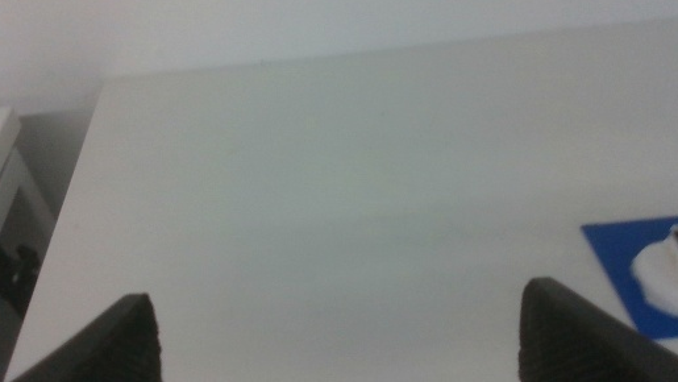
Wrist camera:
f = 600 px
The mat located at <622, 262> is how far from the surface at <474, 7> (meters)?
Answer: around 0.341 meters
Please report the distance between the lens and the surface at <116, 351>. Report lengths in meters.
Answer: around 0.098 meters
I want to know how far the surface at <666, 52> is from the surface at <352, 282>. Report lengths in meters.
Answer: around 0.440 meters
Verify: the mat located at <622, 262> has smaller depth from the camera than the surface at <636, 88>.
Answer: yep
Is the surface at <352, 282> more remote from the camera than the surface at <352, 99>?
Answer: nope
